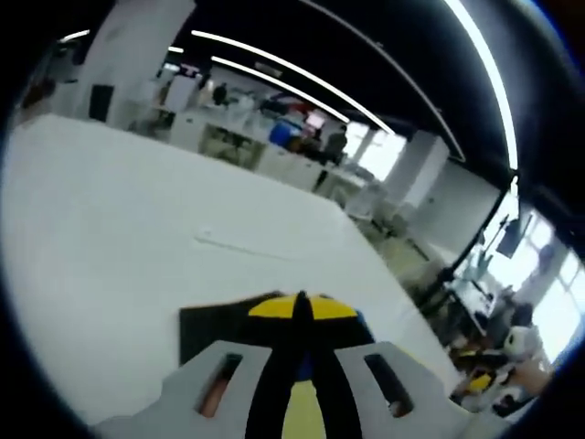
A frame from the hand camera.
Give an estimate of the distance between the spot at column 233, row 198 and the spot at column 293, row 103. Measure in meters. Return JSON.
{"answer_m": 7.42}
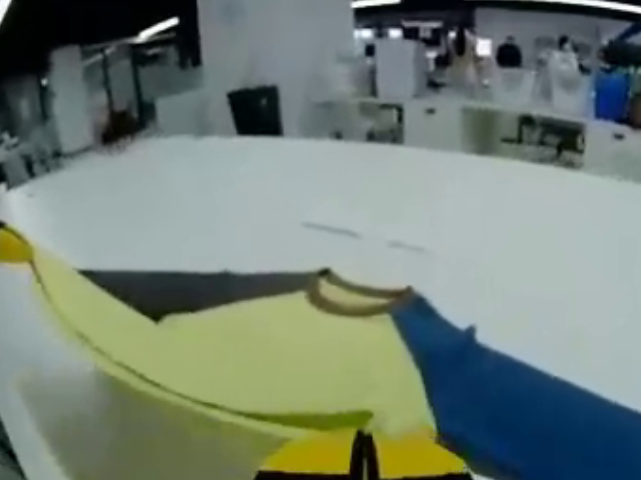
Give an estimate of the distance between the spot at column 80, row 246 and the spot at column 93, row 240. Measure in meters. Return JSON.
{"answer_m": 0.03}
